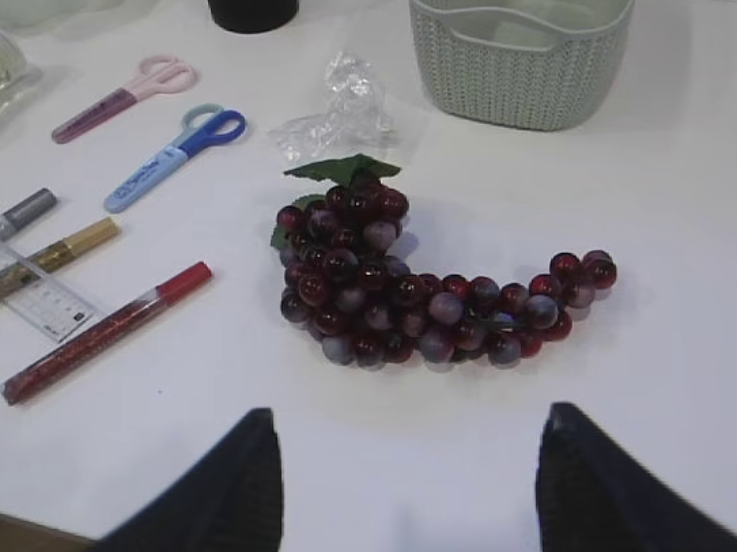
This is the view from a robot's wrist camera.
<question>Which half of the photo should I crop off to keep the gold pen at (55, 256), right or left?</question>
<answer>right</answer>
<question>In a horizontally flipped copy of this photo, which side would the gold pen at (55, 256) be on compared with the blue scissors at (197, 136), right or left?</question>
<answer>right</answer>
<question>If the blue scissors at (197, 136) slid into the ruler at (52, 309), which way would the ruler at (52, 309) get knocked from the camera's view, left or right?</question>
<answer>left</answer>
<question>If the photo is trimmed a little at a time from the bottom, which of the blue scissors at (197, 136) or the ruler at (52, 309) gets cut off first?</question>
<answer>the ruler</answer>
